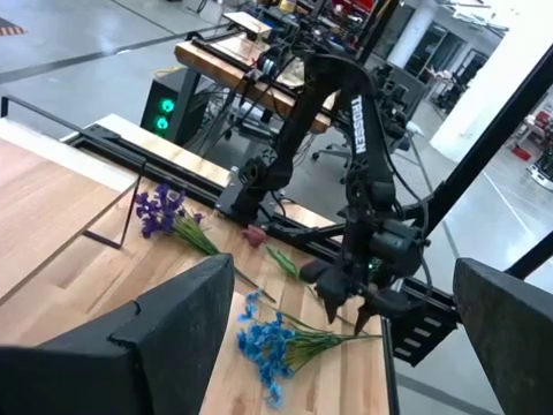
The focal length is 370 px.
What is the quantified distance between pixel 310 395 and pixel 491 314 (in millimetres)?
558

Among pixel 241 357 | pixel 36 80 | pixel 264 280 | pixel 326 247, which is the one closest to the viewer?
pixel 241 357

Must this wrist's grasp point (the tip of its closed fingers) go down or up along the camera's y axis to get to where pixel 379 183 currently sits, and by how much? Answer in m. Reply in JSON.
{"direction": "up", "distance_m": 0.056}

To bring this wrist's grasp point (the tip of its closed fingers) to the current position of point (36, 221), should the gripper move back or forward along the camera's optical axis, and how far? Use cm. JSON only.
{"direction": "forward", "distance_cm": 33.2}

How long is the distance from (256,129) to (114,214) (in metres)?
2.032

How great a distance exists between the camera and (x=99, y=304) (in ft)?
1.835

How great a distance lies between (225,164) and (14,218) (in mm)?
2182

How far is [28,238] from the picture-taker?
419 millimetres

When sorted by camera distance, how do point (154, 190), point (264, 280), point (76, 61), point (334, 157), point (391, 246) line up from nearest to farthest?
1. point (391, 246)
2. point (264, 280)
3. point (154, 190)
4. point (76, 61)
5. point (334, 157)

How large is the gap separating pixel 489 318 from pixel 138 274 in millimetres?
613

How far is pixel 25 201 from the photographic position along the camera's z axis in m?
0.457

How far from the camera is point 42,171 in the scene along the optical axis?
1.654 ft

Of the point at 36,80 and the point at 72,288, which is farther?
the point at 36,80

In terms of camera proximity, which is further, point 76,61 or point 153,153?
point 76,61

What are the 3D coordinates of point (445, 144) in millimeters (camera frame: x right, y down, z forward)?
(2135, -795, 4518)

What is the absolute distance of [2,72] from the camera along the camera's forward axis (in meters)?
2.422

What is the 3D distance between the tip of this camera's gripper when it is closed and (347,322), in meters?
0.675

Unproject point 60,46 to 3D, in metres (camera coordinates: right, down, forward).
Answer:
(-1.623, -1.218, 3.000)

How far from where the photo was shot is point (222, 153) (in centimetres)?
269.7

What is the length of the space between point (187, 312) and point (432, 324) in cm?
94.7

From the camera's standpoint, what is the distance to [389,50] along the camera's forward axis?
4.889 meters

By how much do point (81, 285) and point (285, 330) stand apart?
1.025 ft

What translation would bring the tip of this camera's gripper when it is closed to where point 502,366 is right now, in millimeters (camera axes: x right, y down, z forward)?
(30, 16, -29)

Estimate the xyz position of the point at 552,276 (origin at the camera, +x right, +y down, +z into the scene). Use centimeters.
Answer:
(275.7, 68.6, 342.9)

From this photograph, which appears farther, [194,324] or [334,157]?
[334,157]

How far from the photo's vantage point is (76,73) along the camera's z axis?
9.141 ft

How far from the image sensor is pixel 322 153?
3.516 m
